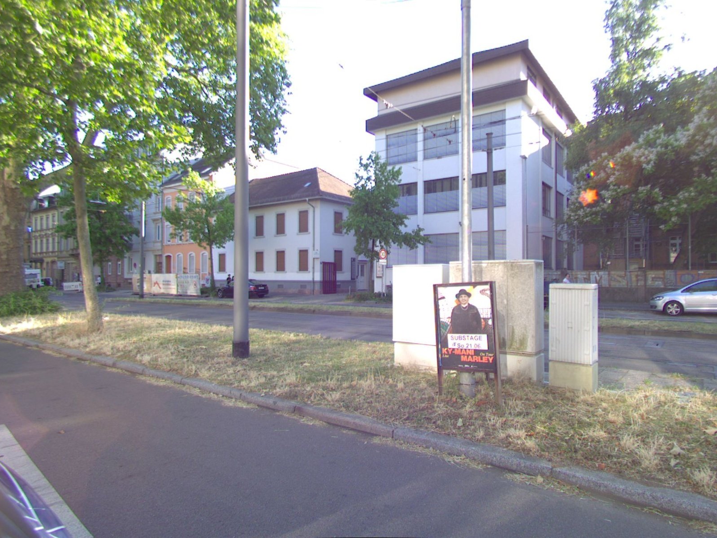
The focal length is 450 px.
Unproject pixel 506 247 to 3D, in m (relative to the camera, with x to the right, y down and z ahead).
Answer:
(9.20, -1.30, 27.52)

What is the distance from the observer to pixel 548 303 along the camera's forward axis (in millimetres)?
5445

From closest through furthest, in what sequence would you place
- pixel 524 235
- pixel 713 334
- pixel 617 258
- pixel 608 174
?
pixel 713 334
pixel 608 174
pixel 524 235
pixel 617 258

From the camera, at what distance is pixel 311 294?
37.4m

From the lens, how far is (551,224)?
32.8 metres

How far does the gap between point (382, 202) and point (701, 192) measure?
1730 centimetres

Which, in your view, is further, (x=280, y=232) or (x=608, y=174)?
(x=280, y=232)

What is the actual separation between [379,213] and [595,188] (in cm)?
1312

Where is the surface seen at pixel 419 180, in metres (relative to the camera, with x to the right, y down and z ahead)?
(4.28, -6.06, 31.36)

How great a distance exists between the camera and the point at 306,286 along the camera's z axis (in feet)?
124

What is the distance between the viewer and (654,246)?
126ft

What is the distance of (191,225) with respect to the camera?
126ft

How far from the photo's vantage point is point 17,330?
11876 mm

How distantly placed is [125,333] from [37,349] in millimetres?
1626

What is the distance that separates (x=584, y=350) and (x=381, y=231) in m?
18.1

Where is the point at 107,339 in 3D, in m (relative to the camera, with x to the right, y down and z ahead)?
(-5.08, 1.39, 9.25)

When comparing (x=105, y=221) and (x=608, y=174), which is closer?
(x=608, y=174)

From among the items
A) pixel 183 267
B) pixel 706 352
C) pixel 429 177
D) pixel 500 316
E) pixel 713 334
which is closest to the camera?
pixel 500 316

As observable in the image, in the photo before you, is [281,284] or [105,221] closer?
[281,284]

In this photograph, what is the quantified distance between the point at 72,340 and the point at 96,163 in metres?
3.64

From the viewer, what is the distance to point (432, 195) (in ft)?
101

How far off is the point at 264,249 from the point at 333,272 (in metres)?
7.43

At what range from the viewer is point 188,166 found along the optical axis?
459 inches
